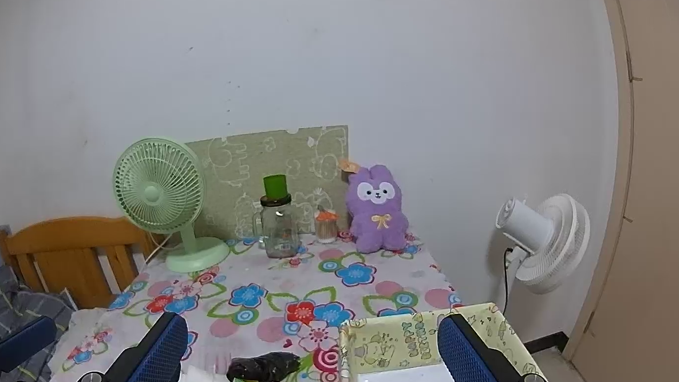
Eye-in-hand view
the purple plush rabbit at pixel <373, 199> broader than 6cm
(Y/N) Y.
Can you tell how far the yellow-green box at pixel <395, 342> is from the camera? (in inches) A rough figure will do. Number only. 13
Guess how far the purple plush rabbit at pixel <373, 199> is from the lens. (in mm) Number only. 695
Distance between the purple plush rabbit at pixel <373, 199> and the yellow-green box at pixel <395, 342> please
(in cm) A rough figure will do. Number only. 42
